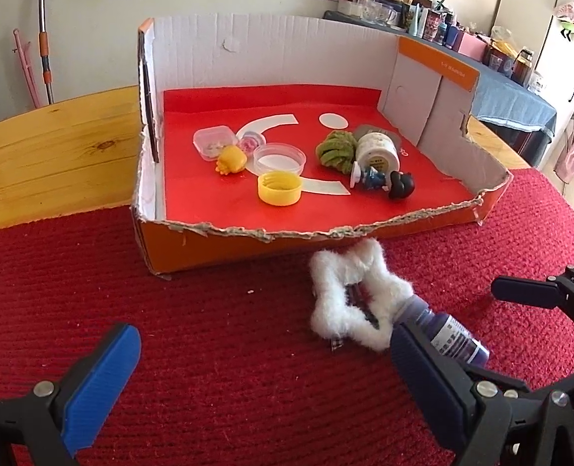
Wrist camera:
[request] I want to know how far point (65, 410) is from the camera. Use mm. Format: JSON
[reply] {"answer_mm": 51}
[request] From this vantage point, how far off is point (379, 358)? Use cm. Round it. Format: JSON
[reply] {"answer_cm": 15}
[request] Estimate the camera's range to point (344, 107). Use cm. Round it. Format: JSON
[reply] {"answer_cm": 34}
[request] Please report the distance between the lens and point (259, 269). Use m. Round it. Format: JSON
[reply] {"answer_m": 0.18}
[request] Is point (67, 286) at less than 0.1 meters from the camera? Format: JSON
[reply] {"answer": false}
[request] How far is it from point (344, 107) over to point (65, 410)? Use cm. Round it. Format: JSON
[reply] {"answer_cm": 38}
